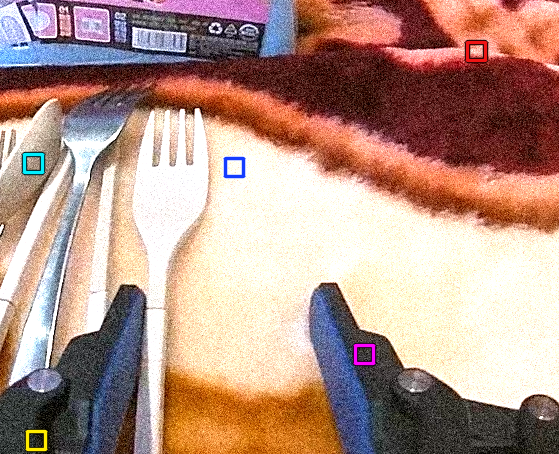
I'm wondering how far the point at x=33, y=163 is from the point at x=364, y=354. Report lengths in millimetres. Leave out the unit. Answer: 123
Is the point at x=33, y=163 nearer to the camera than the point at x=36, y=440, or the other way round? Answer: point at x=36, y=440
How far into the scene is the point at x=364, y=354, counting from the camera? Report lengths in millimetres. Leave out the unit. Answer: 91
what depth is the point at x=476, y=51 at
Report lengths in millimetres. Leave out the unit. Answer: 190
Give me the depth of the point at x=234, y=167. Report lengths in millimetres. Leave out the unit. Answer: 156
